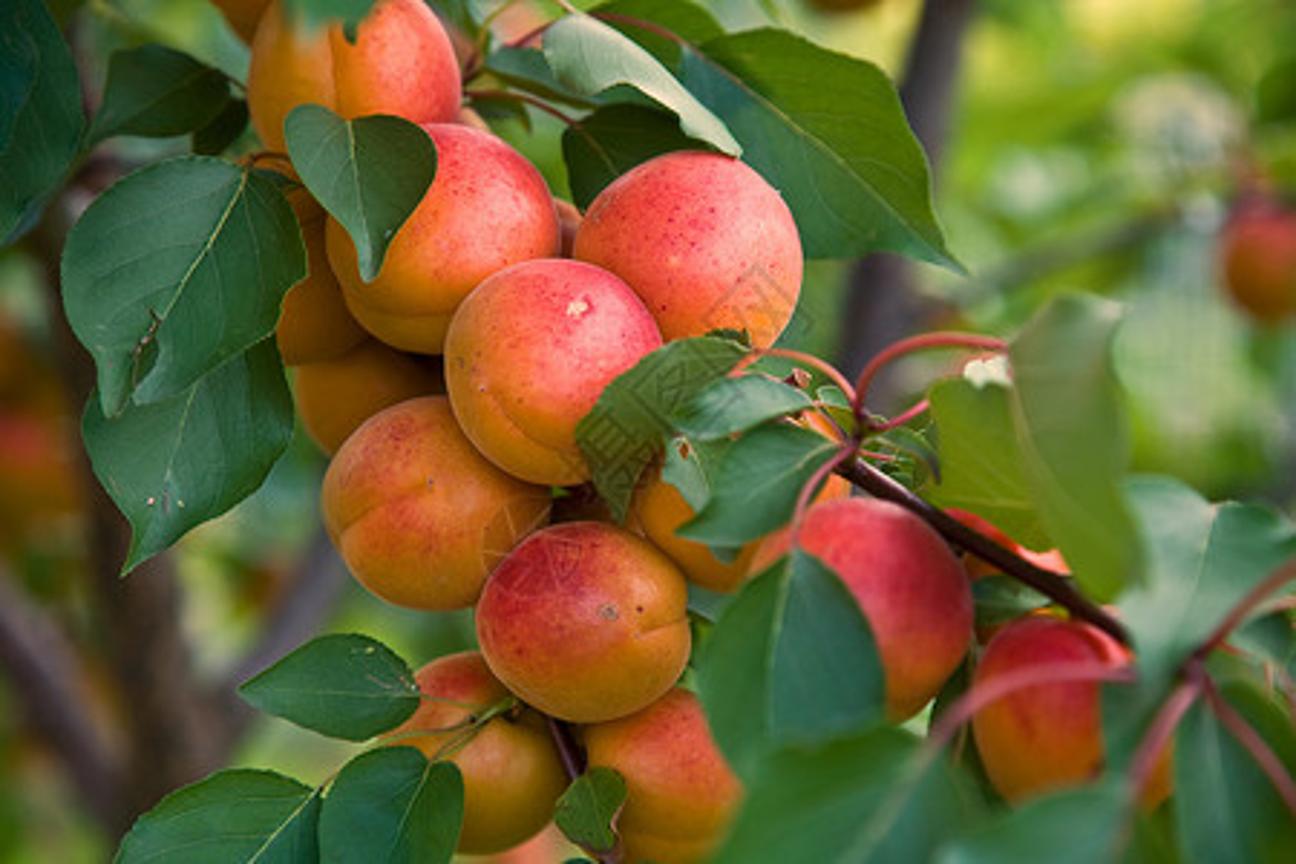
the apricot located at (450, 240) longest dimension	46 mm
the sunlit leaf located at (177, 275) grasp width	54 mm
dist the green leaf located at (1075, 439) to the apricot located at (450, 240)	144 mm
